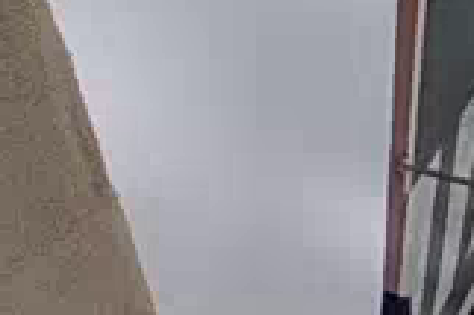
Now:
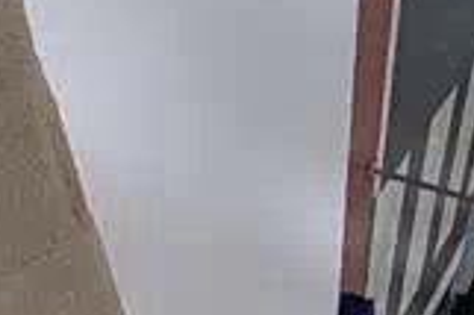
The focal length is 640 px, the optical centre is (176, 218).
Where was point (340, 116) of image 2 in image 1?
[379, 104]
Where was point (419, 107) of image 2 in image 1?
[450, 100]
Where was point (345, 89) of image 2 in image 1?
[384, 76]
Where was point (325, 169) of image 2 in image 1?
[365, 161]
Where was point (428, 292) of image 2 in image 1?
[463, 291]
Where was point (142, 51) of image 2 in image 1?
[172, 34]
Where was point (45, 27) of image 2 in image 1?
[66, 7]
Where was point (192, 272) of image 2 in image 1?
[230, 274]
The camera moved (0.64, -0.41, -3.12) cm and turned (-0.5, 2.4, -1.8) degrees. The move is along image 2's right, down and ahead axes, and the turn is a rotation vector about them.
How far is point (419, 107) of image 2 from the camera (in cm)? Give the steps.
Same point in image 1: (450, 100)
Lens distortion: small
Without the rotation = (450, 100) rotated by (0.5, -2.4, 1.8) degrees = (423, 104)
Shift in x = 423 - 419 = 4 px, too small to triangulate
Depth ≈ 398.3 cm
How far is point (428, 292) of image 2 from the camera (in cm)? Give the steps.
Same point in image 1: (463, 291)
Lens distortion: small
Without the rotation = (463, 291) rotated by (0.5, -2.4, 1.8) degrees = (429, 293)
Shift in x = 429 - 428 = 1 px, too small to triangulate
Depth ≈ 628.3 cm
